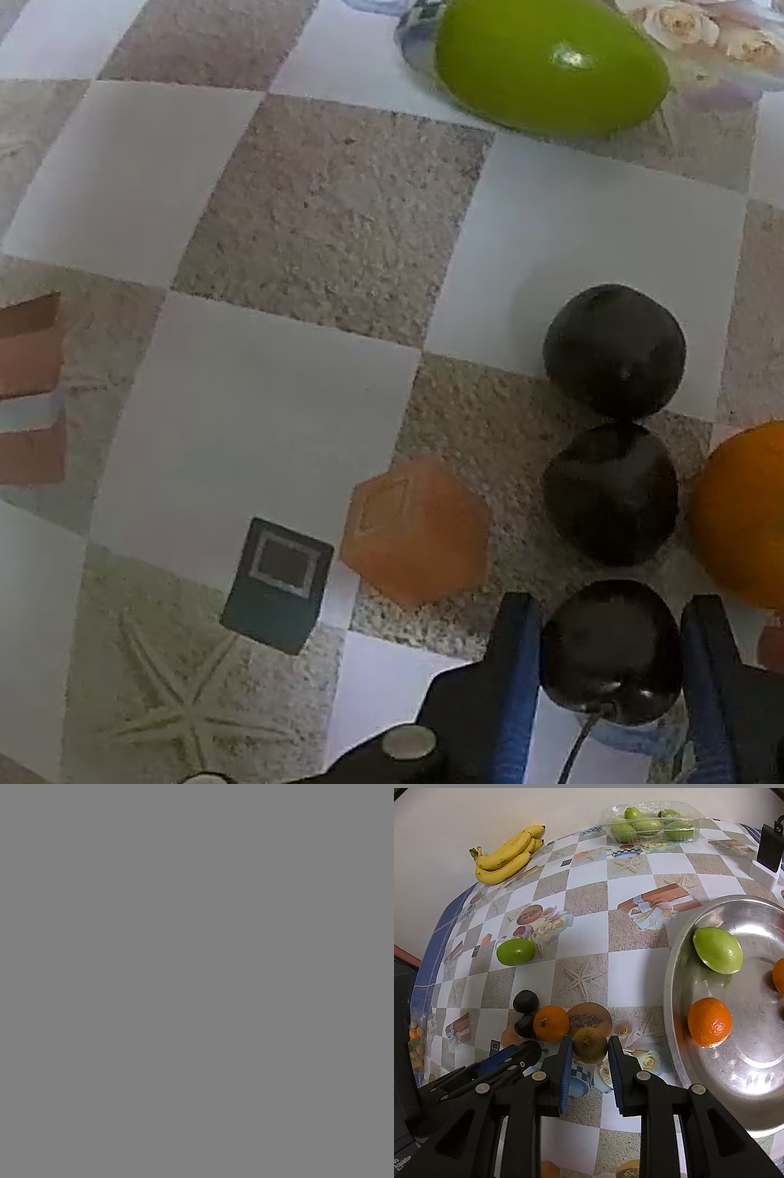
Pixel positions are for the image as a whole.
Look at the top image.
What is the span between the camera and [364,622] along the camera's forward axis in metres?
0.14

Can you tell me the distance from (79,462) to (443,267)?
0.10 m

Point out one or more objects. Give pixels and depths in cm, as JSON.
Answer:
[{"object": "loose green mango", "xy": [553, 62], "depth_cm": 13.9}, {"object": "dark cherry", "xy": [611, 652], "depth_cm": 11.1}, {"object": "orange", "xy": [778, 515], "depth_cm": 10.6}]

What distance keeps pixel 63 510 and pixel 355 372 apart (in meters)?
0.08

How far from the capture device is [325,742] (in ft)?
0.43

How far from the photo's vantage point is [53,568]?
5.95 inches

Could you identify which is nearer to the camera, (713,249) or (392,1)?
(713,249)

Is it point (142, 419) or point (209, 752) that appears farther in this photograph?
point (142, 419)

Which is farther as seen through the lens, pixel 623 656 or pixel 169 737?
pixel 169 737

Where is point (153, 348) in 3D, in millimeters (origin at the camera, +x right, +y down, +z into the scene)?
(-60, -11, 162)

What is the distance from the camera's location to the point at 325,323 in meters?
0.16

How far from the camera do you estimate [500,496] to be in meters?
0.14

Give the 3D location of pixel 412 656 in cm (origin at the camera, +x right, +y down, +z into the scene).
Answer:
(0.2, 5.4, 13.4)

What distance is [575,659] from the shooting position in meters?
0.11

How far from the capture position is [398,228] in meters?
0.16

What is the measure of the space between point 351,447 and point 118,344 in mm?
68

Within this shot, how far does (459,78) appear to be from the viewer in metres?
0.15

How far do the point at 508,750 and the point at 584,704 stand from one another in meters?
0.04
